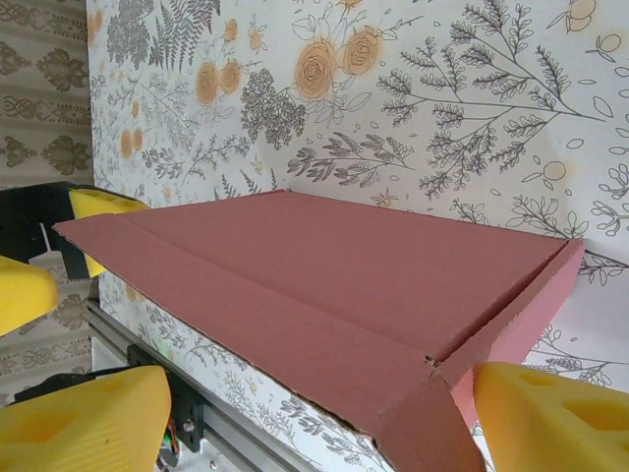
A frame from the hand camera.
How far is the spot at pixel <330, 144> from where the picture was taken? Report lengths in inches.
10.6 in
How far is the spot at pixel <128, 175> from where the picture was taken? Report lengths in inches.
20.8 in
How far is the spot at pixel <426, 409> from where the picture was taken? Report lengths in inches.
3.0 in
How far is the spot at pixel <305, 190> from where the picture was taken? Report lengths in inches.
11.4 in
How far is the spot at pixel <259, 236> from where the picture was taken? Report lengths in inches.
7.1 in
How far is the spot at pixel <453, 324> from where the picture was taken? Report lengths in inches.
4.1 in
